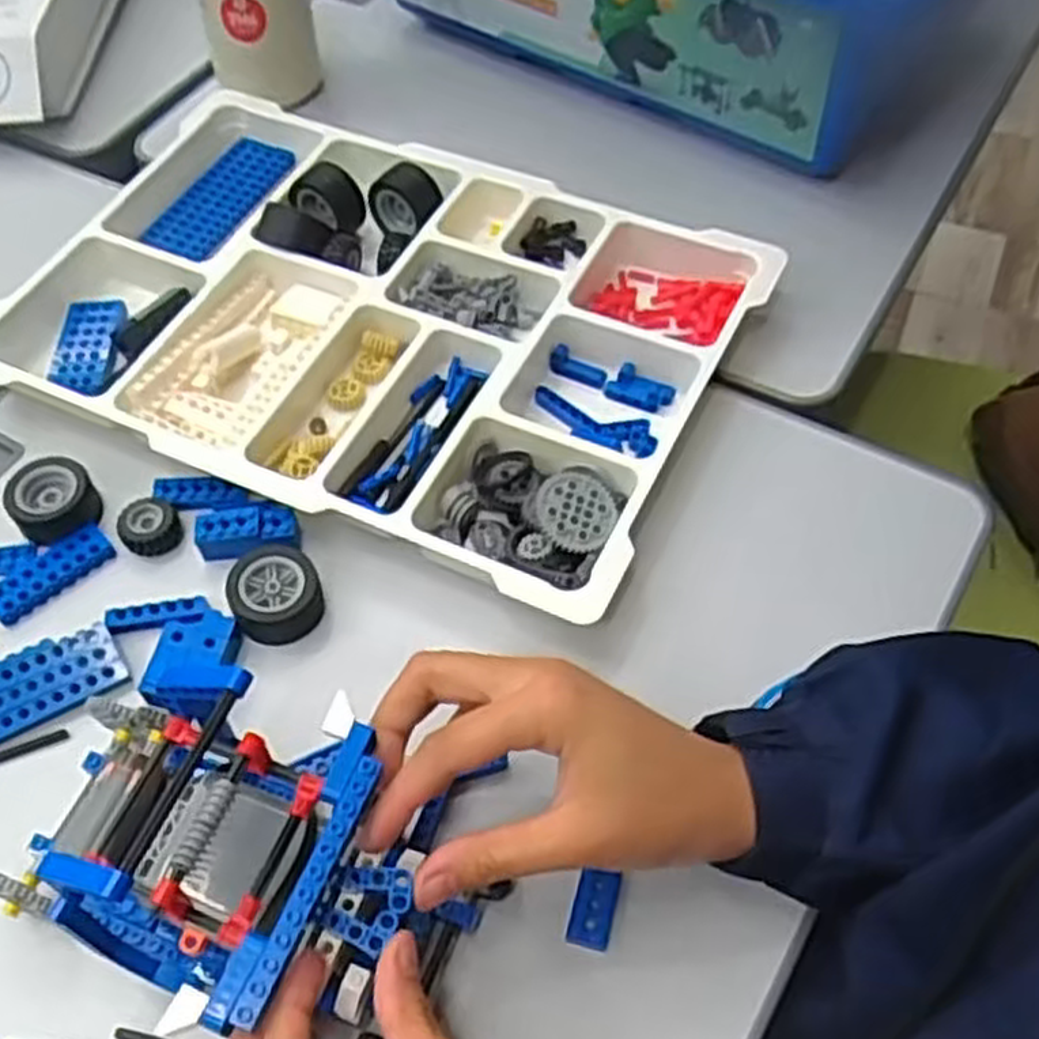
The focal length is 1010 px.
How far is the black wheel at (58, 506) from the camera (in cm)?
50.7
